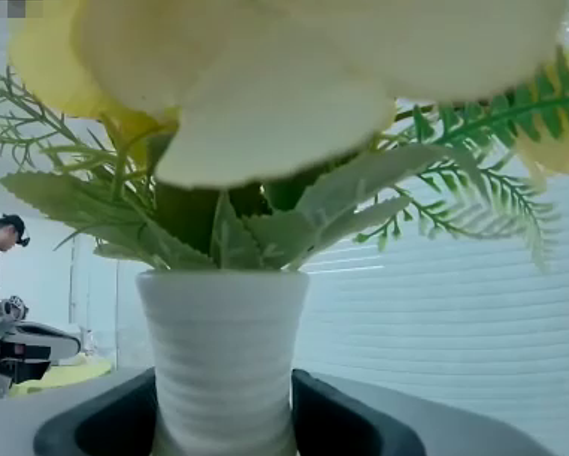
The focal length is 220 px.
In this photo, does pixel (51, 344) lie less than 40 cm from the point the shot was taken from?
yes
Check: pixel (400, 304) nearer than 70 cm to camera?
yes
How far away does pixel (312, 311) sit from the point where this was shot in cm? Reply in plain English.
Pixel (312, 311) has a depth from the camera of 46.4 cm.
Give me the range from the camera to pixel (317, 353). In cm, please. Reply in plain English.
The estimated depth of pixel (317, 353) from the camera is 43.6 cm.
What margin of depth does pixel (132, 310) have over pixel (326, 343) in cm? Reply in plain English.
The camera's distance to pixel (132, 310) is greater than its distance to pixel (326, 343) by 49.0 cm.
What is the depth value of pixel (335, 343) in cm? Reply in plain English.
From the viewpoint of this photo, pixel (335, 343) is 42.2 cm away.
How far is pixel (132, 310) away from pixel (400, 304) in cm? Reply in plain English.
From pixel (132, 310) to pixel (400, 304) it is 115.1 cm.
